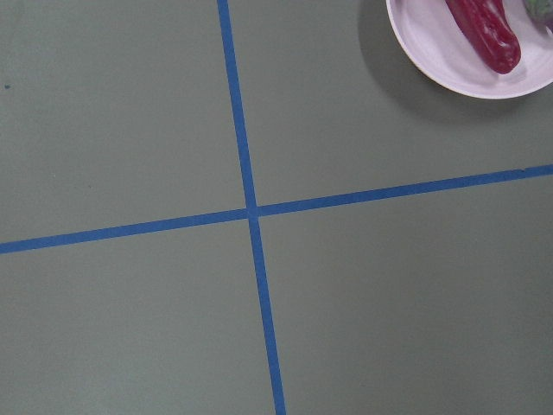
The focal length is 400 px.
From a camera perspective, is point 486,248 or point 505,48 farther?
point 486,248

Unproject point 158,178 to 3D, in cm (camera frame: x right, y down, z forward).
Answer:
(-11.5, -3.0, 39.0)

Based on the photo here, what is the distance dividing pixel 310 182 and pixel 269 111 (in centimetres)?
8.1

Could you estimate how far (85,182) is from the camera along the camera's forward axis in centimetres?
38.9

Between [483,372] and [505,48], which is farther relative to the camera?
[483,372]

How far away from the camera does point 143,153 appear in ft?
1.277

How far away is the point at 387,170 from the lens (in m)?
0.392

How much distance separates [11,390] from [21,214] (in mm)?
173

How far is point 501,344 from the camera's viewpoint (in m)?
0.397

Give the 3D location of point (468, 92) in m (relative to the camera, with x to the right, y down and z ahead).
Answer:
(0.174, -0.105, 0.362)

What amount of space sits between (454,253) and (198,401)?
0.291 metres

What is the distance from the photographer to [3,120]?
387mm

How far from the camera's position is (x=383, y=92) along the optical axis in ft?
1.281

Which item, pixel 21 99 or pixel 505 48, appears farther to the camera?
pixel 21 99

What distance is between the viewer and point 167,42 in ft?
1.271

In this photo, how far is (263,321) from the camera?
0.394 meters

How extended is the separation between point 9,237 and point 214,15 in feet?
0.963

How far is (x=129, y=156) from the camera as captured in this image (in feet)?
1.276

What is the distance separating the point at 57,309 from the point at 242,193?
213 mm

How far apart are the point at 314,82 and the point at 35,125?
0.273 m

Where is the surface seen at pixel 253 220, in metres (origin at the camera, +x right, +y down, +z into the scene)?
(-0.022, 0.011, 0.392)
